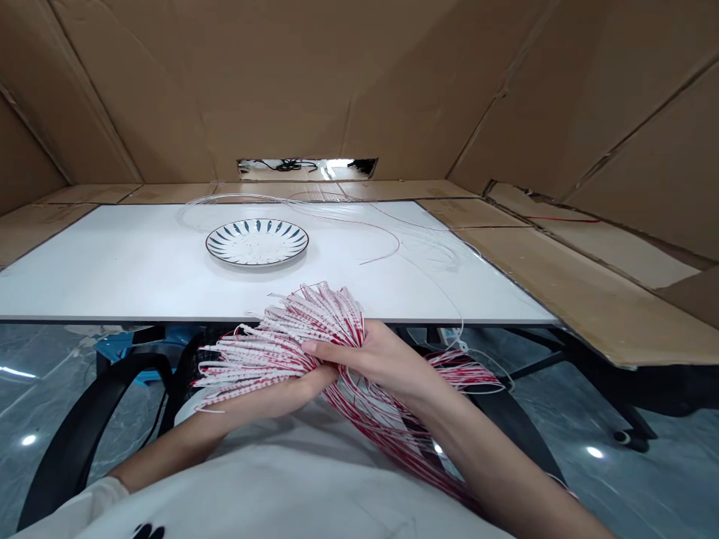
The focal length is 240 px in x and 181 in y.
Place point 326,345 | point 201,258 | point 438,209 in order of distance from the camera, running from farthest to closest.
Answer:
point 438,209 → point 201,258 → point 326,345

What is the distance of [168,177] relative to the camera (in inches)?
21.50

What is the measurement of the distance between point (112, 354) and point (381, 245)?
835 mm

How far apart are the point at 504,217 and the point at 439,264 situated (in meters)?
0.31

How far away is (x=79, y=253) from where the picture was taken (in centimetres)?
29.0

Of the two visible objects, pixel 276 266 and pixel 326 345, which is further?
pixel 276 266

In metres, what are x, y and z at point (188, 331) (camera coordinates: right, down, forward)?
(-0.443, 0.223, 0.527)

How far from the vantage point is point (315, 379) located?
0.20m

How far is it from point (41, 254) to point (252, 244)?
383mm

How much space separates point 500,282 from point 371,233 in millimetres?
232

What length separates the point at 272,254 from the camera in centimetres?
38.7

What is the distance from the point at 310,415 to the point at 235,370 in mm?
149

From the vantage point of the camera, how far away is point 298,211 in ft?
1.80

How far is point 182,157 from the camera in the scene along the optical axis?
1.690 feet

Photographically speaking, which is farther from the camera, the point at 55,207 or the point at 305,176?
the point at 305,176

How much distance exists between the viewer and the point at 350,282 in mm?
390

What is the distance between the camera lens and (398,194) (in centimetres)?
70.7

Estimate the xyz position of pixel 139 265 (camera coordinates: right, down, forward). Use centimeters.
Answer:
(-36.1, -0.8, 30.6)

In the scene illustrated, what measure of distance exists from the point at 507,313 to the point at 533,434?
195 mm

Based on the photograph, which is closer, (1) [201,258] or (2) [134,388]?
(1) [201,258]

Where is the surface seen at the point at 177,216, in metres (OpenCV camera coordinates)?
(-0.402, -0.162, 0.439)

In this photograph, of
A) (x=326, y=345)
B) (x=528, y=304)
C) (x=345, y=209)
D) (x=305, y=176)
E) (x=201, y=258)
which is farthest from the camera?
(x=305, y=176)

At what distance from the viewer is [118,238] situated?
34.3 centimetres
